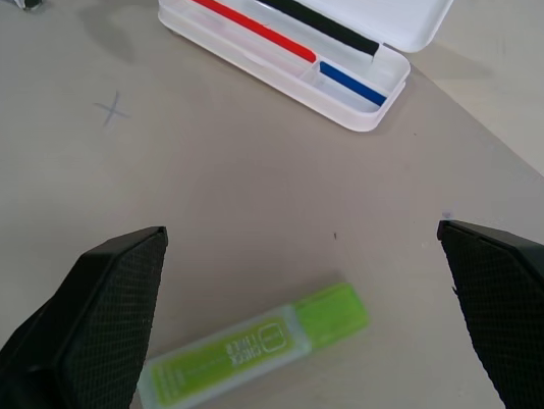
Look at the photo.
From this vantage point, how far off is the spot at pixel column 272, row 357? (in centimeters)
It's about 18.6 centimeters away.
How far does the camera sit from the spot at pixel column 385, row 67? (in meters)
Somewhere near 0.323 meters.
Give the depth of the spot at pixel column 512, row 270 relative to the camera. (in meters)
It's roughly 0.073 meters from the lens.
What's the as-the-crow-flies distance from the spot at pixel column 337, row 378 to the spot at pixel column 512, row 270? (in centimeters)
That's roughly 14.3 centimeters.
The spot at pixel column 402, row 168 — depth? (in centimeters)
I'd estimate 27.1 centimeters.
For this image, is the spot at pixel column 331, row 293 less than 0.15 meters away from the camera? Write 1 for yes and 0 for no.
0
